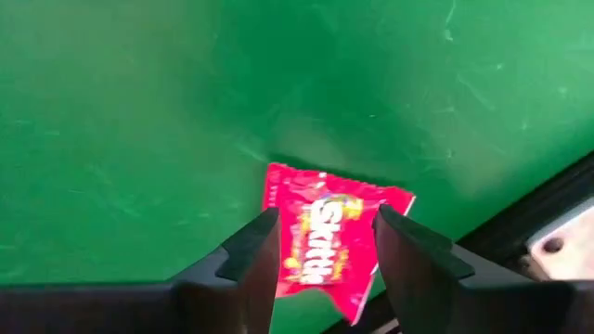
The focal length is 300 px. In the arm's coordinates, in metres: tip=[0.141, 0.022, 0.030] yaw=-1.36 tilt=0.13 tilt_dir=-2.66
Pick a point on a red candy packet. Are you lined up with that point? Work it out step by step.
Red candy packet: pixel (324, 236)
Where the gripper would land: (325, 180)
Gap right in the image ≈ 0.000 m
Gap up in the image ≈ -0.025 m
Image right, in the arm's axes = (cos(yaw), sin(yaw)) = (cos(-1.36), sin(-1.36)) = (0.209, -0.978)
Image up, in the arm's axes = (-sin(yaw), cos(yaw)) = (0.978, 0.209)
Move = gap right × image right + gap up × image up = 0.000 × (0.209, -0.978) + (-0.025) × (0.978, 0.209) = (-0.024, -0.005) m
Target = tip + move = (0.141, 0.022) + (-0.024, -0.005) = (0.117, 0.017) m
Distance to move = √((-0.024)² + (-0.005)²) = 0.025 m
Lined up (within 0.02 m)? 0.025 ≥ 0.02, so no
